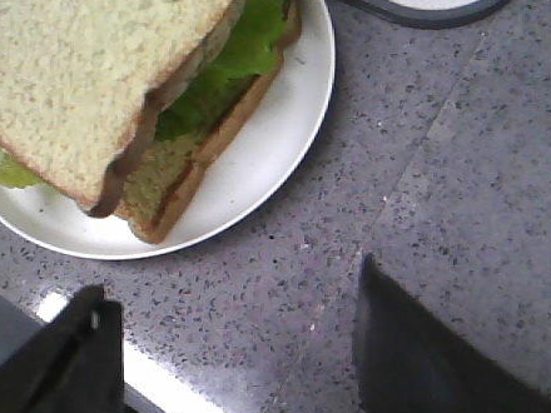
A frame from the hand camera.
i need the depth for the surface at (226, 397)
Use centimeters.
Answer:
25.0
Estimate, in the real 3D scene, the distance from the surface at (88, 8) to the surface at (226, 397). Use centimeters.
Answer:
15.8
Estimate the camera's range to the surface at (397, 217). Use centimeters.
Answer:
26.6
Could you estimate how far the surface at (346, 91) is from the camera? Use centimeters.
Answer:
28.7
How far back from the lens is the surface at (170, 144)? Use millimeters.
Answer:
260
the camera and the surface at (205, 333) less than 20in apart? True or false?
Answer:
true
